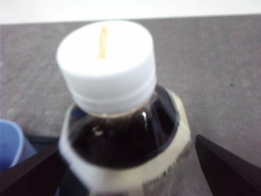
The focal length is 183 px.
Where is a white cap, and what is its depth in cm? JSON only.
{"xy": [106, 65], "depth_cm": 5.5}
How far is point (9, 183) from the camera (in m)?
0.07
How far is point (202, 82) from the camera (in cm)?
33.4
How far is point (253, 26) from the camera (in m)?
0.45
